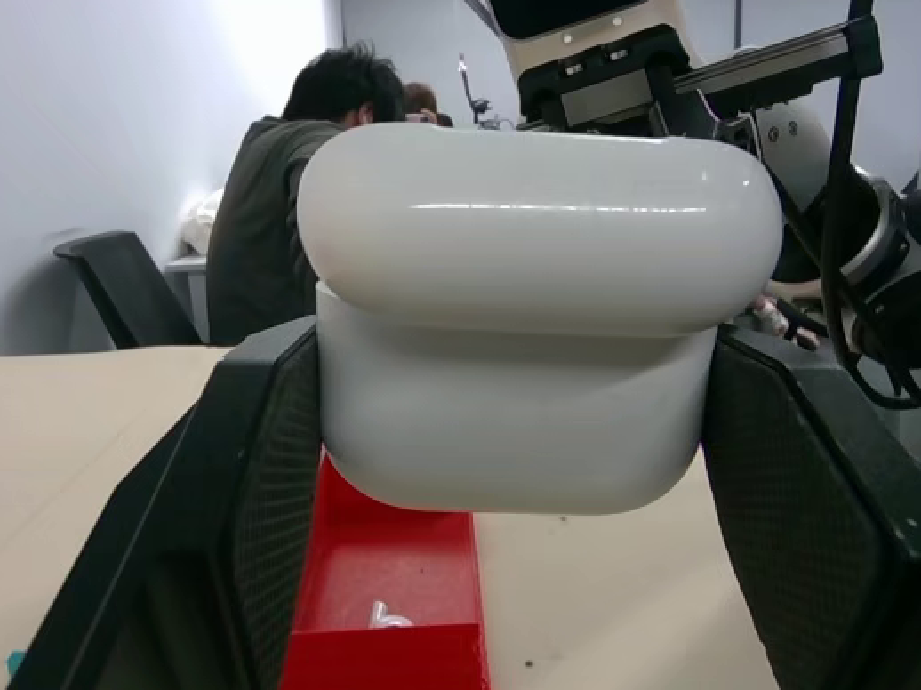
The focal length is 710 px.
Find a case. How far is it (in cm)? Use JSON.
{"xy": [528, 331], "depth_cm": 8.1}
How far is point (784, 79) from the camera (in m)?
0.162
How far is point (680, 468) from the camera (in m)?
0.092
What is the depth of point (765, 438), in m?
0.078
